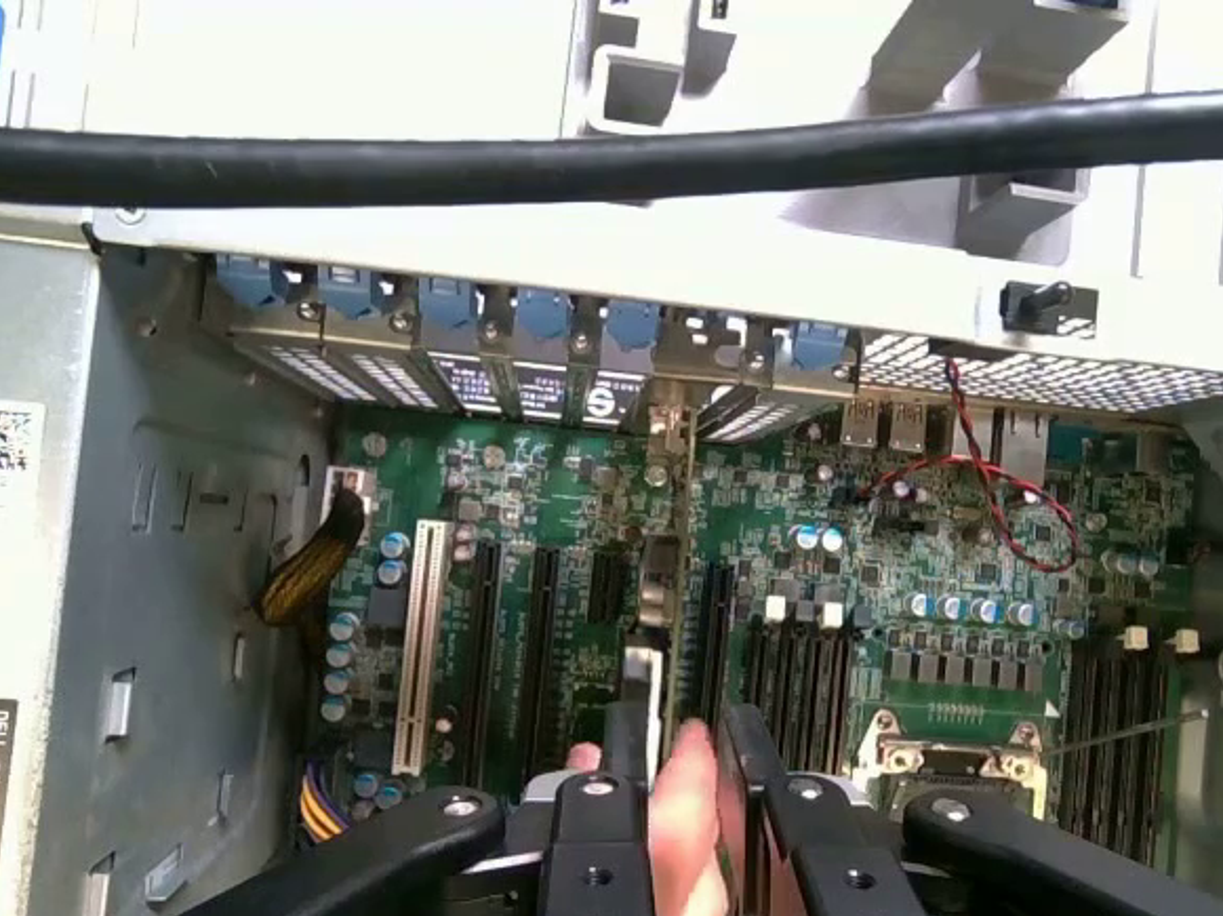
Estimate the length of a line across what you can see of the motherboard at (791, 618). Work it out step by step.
True size ≈ 31.8 cm
Edges: (329, 609), (1182, 626)
Size in the image = √((1182 - 329)² + (626 - 609)²) = 853 px
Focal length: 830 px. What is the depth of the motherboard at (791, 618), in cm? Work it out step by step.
Distance = focal length × true size / size in the image = 830 × 31.8 / 853 = 30.9 cm
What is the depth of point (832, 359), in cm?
18.5
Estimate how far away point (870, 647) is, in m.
0.305
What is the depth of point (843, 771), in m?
0.301
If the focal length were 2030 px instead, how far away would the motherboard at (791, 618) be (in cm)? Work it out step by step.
Distance = focal length × true size / size in the image = 2030 × 31.8 / 853 = 75.7 cm
